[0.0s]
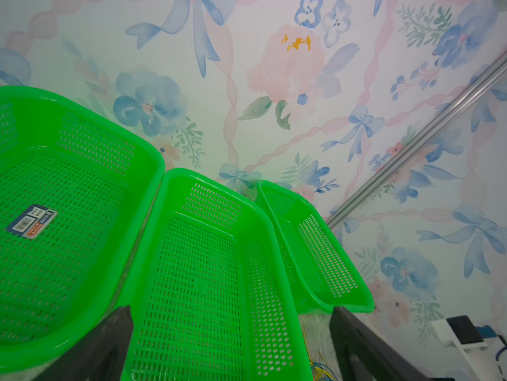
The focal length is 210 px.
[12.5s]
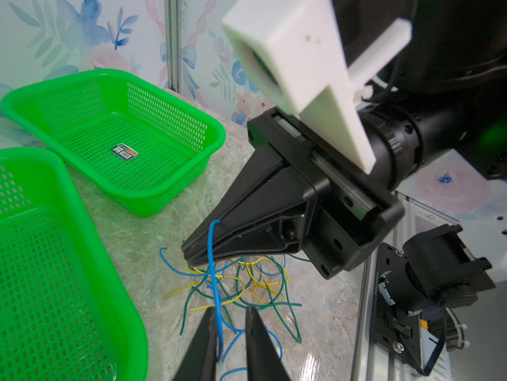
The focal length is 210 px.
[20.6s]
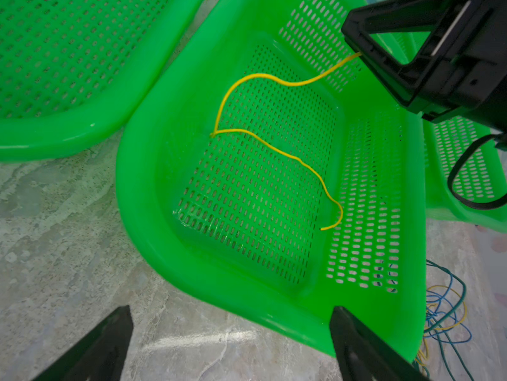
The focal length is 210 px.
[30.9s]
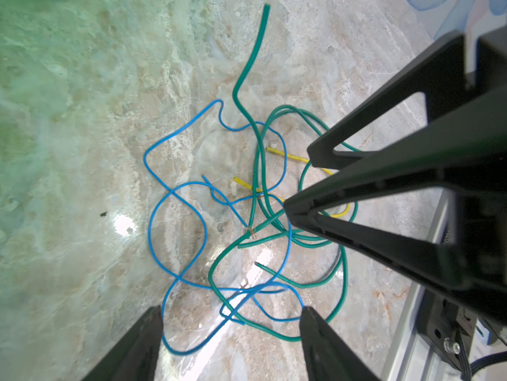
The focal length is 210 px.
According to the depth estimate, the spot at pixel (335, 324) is 19.0cm from the camera.
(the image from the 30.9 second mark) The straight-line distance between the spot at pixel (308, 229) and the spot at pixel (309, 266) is 8.4cm.
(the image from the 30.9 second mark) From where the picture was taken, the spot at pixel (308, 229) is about 11.6cm away.
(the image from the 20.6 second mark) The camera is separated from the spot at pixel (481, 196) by 44.4cm.
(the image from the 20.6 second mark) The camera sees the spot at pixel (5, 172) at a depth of 13.7cm.
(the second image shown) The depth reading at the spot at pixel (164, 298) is 29.8cm.
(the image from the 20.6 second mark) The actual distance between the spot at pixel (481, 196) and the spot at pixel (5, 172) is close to 67.7cm.
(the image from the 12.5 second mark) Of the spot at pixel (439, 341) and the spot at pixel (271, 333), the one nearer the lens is the spot at pixel (271, 333).
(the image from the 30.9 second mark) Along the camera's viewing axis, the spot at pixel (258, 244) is 17.0cm out.
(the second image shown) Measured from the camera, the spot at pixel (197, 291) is 30.5cm away.
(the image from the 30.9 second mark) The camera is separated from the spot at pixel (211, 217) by 15.7cm.
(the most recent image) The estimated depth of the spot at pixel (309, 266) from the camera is 18.8cm.
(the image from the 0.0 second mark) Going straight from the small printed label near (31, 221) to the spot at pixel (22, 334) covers 14.6cm.
